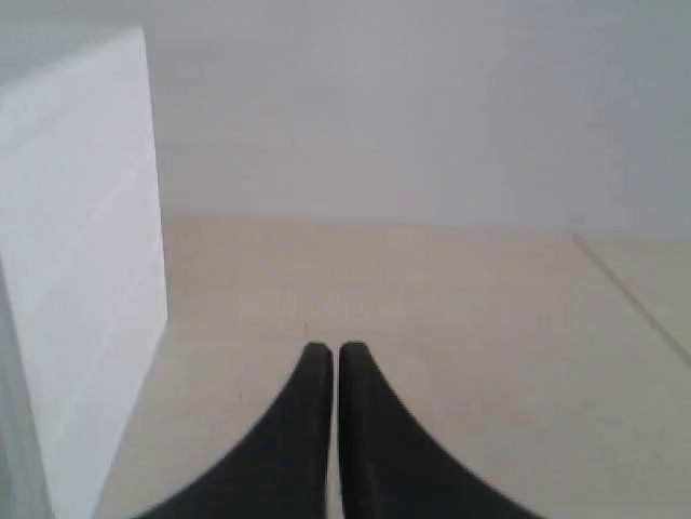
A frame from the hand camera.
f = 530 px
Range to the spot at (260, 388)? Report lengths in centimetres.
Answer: 42.0 cm
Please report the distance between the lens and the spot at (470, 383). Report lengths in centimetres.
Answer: 44.4 cm
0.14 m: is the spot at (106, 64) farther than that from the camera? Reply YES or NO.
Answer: YES
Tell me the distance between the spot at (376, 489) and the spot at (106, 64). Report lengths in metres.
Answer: 0.316 m
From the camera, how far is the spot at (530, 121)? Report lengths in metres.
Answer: 0.650 m
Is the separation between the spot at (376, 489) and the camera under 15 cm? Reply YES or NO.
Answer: YES
